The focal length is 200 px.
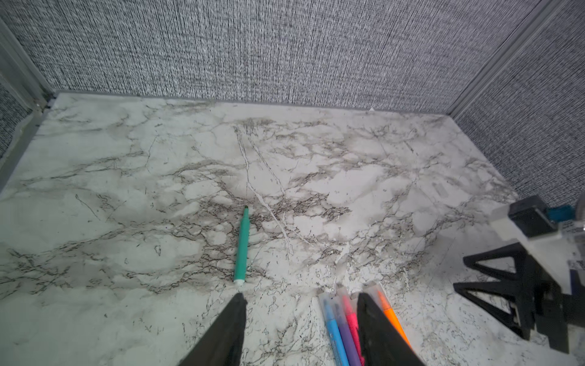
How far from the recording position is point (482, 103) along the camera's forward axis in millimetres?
714

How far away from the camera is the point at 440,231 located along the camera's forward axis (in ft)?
1.451

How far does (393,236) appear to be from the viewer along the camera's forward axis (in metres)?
0.405

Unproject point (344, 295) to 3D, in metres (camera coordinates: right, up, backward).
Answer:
(0.071, -0.161, -0.321)

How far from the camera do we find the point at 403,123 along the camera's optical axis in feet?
2.126

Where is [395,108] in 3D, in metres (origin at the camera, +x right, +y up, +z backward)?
(0.337, 0.256, -0.717)

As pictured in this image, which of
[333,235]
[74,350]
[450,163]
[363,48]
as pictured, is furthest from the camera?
[450,163]

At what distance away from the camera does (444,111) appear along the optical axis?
0.789 metres

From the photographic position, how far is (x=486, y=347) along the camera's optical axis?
0.332 metres

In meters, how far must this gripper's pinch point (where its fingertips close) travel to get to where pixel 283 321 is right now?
0.230

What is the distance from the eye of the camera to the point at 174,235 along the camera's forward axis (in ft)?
1.028

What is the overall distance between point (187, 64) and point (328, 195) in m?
0.432

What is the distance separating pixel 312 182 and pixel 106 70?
0.503 m

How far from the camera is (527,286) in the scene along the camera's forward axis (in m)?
0.233

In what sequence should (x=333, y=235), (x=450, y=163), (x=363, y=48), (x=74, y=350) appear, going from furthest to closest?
(x=450, y=163) > (x=363, y=48) > (x=333, y=235) > (x=74, y=350)

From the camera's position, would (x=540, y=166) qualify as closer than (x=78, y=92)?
No

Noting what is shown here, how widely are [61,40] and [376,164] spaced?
0.697m

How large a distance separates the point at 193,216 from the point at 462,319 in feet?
1.581

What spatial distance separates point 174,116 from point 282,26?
310mm

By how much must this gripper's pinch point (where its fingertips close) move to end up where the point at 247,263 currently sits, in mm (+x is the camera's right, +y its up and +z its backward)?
(-80, -61, -221)

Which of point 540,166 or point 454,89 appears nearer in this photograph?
point 540,166

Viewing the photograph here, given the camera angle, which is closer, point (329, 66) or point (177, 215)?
point (177, 215)

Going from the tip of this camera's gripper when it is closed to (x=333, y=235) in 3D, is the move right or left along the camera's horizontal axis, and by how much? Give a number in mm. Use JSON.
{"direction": "right", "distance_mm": 63}

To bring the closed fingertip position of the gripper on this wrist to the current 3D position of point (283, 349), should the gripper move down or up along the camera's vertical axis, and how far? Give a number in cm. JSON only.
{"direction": "down", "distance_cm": 15.0}

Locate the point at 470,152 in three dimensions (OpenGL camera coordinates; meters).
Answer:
(0.543, 0.100, -0.648)

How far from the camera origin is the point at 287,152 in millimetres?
465

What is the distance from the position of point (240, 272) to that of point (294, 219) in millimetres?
127
